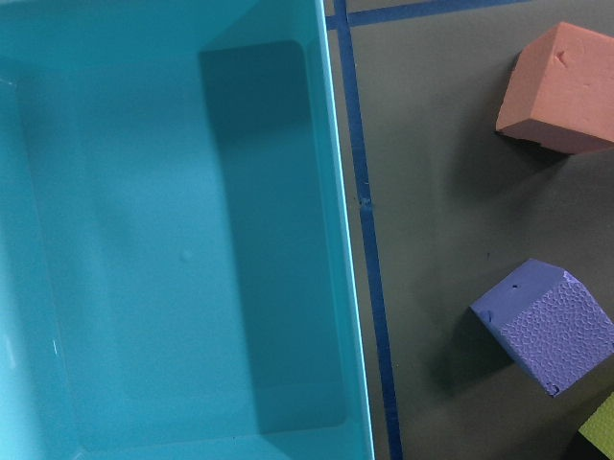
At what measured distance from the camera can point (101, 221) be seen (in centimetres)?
34.6

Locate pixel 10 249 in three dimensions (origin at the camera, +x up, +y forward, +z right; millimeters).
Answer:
(-12, 320, -214)

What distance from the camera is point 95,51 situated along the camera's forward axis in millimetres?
309

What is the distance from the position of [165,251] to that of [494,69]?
284mm

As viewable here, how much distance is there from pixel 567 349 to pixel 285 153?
0.236 metres

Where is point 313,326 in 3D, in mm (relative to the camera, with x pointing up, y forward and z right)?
(-74, 351, 5)

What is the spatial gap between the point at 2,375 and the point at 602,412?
0.445m

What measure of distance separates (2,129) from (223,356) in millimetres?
234

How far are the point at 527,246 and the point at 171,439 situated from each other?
1.055 feet

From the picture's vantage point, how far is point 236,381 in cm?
35.7

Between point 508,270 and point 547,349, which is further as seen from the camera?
point 508,270

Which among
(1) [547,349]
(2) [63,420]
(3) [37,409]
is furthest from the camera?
(2) [63,420]

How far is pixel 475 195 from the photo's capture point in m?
0.340

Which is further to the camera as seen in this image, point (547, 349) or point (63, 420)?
point (63, 420)

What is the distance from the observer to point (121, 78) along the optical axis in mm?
334

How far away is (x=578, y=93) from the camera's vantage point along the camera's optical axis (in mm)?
275

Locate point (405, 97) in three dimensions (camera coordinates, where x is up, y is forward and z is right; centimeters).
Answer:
(10.1, 33.3, 7.3)

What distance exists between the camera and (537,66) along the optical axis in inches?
11.35

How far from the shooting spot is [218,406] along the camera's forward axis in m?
0.359

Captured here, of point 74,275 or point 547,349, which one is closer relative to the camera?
point 547,349

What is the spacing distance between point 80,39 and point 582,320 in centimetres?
37.4

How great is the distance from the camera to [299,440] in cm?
35.1

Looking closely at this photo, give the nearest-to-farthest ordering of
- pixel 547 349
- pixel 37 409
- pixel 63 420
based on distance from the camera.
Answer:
pixel 547 349 < pixel 37 409 < pixel 63 420
